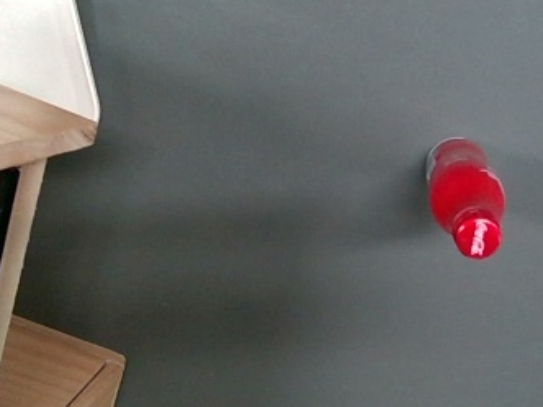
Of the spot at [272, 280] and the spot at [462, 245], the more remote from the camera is the spot at [272, 280].
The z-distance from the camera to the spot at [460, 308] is 0.570 m.
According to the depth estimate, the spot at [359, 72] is 0.531 m from the camera.
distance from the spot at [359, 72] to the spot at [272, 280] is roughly 0.207 m
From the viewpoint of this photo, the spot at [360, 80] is 0.532 m away.
